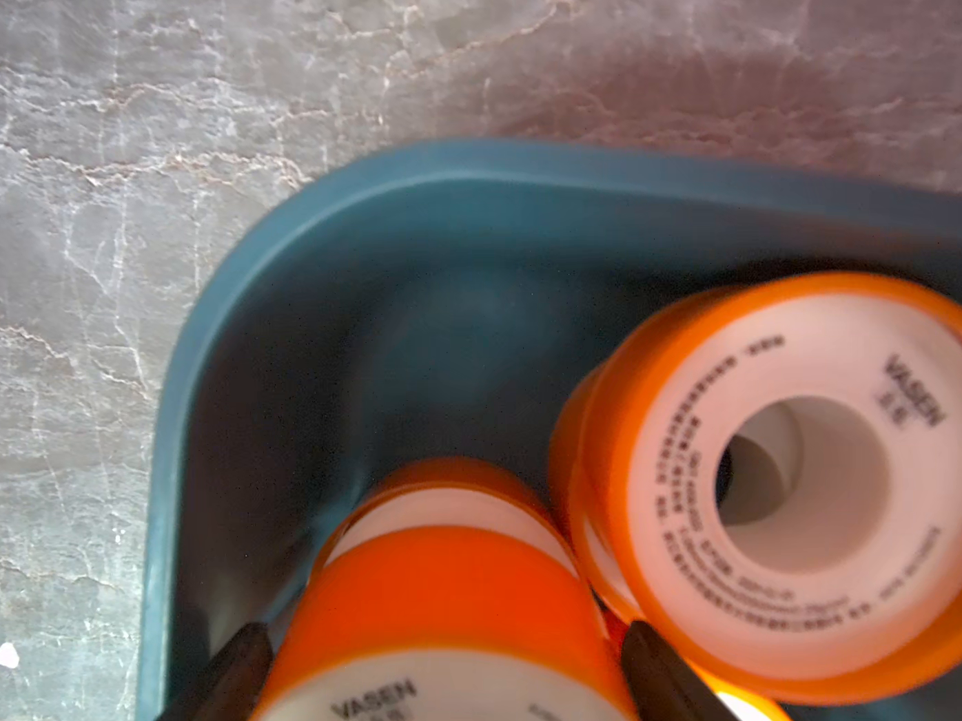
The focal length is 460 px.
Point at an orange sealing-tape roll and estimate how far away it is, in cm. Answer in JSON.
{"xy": [824, 584], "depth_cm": 8.5}
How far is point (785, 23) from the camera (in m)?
0.121
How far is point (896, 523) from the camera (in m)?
0.085
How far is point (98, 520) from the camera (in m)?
0.149
